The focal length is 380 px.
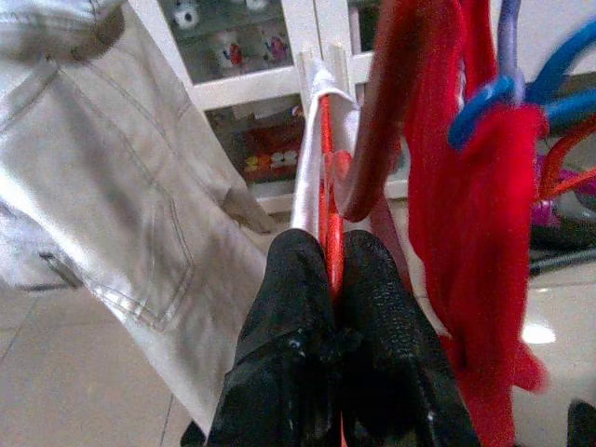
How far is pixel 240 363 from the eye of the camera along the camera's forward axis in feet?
0.204

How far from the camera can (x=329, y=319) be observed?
0.208ft

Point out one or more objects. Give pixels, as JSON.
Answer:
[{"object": "red hanger", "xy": [326, 167]}]

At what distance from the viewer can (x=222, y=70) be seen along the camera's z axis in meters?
0.885

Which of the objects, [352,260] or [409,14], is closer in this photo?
[409,14]

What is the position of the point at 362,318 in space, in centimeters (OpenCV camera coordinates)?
(1.1, 1.7, 6.4)

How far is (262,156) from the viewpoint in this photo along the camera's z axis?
1142 millimetres

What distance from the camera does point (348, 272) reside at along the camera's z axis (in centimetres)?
7.3

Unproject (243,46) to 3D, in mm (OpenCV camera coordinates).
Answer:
(-123, -388, 843)

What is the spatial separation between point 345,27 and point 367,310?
0.788 meters

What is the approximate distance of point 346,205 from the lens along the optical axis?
6.5cm

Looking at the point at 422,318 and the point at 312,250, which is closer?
the point at 422,318

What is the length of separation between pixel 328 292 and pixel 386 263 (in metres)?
0.014

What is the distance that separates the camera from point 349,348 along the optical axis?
0.060 meters

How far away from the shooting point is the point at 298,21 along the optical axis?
0.742 meters

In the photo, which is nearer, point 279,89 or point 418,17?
point 418,17

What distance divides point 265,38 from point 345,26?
0.592ft
